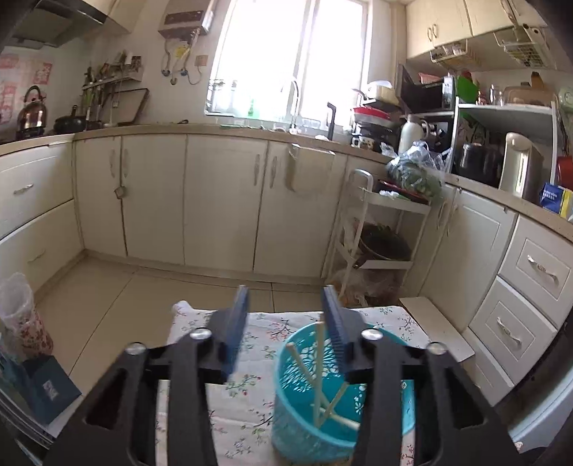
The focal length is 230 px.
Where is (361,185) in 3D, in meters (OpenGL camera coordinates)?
(0.301, 0.190, -0.856)

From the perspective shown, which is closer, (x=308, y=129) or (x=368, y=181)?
(x=368, y=181)

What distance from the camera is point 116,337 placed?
2.090ft

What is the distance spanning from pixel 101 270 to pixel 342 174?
141.6 centimetres

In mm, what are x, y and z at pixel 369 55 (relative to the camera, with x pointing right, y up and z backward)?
(633, 1338, -1217)

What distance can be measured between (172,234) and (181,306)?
0.77 meters

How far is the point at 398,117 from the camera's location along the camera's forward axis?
118.8 centimetres

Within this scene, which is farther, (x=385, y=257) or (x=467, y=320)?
(x=385, y=257)

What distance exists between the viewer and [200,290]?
1056 millimetres

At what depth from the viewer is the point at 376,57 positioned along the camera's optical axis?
1.22 m

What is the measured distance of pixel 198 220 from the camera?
1.02m

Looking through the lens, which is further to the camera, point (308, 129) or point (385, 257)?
point (308, 129)

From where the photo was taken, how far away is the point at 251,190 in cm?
99.6

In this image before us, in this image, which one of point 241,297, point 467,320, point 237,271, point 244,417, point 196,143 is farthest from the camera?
point 237,271

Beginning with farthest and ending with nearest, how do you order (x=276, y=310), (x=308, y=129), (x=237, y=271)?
1. (x=308, y=129)
2. (x=237, y=271)
3. (x=276, y=310)

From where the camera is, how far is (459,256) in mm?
692

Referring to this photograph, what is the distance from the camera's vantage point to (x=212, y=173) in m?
0.95

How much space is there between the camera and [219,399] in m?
0.23

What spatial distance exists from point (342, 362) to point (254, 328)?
1.066 feet

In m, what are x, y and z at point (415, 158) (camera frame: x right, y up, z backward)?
(0.543, 0.314, -0.795)

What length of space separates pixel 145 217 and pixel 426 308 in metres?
1.35

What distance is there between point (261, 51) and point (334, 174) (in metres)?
1.12

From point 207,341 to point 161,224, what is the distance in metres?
1.11
